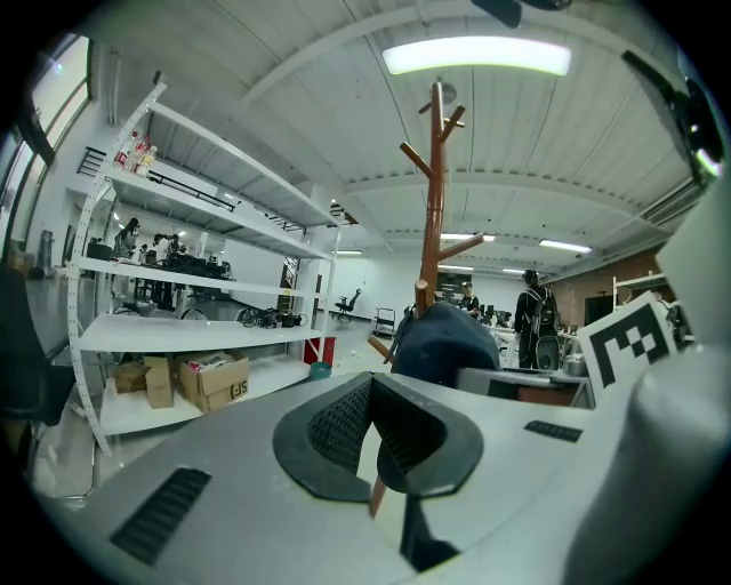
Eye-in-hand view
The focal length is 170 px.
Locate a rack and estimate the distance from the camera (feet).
(433,207), 1ft

